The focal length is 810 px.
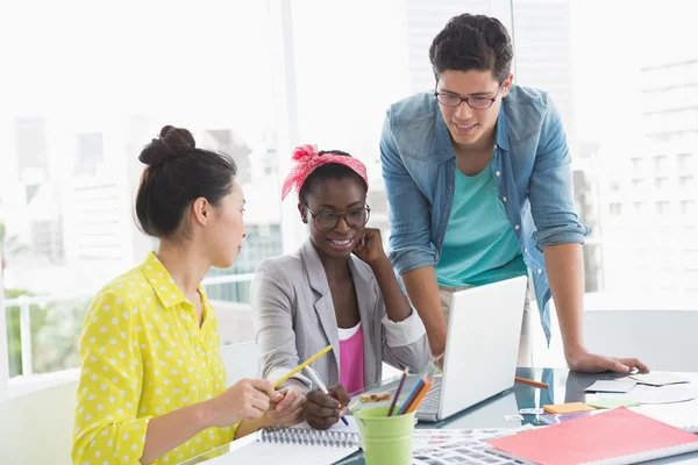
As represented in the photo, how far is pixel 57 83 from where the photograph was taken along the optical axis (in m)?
4.07

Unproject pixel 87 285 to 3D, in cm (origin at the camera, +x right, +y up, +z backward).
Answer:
(-136, -28, -424)

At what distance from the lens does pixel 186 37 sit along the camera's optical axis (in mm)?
4457

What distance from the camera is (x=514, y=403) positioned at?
4.91ft

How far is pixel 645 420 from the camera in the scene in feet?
4.22

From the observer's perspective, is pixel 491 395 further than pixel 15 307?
No

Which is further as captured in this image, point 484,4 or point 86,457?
point 484,4

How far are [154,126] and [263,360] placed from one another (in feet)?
9.85

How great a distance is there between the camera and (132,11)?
4.27 metres

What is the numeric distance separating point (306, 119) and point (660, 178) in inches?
72.2

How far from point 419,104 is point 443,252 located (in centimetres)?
39

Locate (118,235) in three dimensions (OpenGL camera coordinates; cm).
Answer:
(-124, -2, -435)

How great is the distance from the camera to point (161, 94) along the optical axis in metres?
4.44

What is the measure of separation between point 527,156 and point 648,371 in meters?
0.59

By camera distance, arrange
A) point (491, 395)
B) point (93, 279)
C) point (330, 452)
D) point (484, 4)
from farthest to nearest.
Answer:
point (93, 279)
point (484, 4)
point (491, 395)
point (330, 452)

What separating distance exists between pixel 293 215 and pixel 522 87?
1892 mm

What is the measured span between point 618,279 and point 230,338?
2054 millimetres

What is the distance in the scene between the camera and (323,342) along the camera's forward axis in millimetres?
1902

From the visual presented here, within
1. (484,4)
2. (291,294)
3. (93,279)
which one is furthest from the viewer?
(93,279)

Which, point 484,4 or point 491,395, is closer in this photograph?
point 491,395

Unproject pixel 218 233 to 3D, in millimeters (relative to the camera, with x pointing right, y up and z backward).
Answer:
(-257, -1, -1592)

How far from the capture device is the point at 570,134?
3766 mm

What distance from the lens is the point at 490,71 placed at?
1777mm
